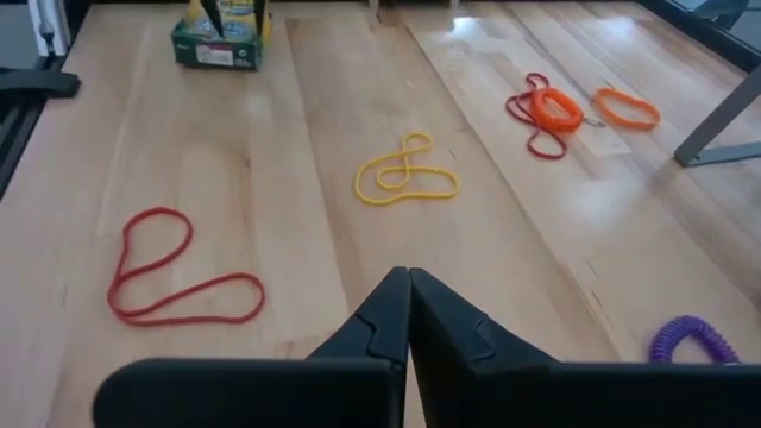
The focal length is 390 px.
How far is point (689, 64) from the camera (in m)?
0.455
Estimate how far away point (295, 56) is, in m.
0.379
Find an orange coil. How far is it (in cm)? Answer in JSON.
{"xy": [640, 105], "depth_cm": 38.0}
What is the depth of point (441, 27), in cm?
45.3
